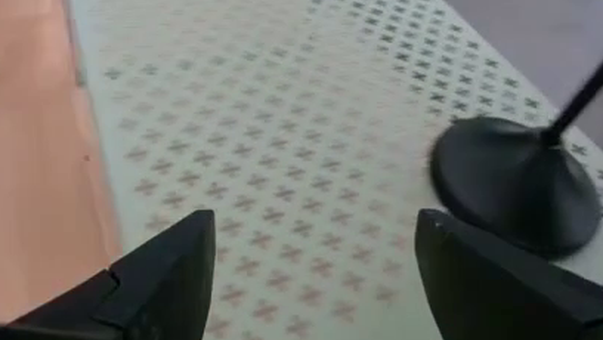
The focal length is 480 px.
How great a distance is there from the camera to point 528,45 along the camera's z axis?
7.144 feet

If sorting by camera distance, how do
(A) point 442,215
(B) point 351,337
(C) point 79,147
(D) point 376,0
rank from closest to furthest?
(A) point 442,215 < (B) point 351,337 < (D) point 376,0 < (C) point 79,147

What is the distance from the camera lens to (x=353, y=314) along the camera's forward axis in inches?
6.06

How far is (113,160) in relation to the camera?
172mm

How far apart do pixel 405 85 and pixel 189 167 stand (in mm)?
115

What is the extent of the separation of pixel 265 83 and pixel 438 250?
0.448 feet

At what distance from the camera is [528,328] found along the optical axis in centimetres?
7.1

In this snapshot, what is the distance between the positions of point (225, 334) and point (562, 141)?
13.7 cm

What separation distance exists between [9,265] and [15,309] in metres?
0.029

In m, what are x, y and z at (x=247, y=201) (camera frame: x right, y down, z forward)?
(-0.020, 0.011, 0.172)

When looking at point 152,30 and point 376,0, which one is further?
point 376,0

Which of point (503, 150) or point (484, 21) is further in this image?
point (484, 21)

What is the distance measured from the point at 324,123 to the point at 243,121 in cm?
3.5

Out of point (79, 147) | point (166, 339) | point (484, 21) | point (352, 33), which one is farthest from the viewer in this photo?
point (484, 21)

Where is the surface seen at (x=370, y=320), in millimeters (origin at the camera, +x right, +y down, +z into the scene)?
(21, 47, 154)

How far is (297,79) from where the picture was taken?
221mm

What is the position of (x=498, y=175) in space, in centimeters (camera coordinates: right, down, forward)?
(7.3, 0.2, 18.4)

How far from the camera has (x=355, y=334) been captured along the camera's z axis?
15.0 centimetres

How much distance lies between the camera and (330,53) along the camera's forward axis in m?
0.238

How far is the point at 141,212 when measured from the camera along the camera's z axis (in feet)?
0.528

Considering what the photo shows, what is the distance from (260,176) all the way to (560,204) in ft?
0.365

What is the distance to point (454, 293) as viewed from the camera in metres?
0.091
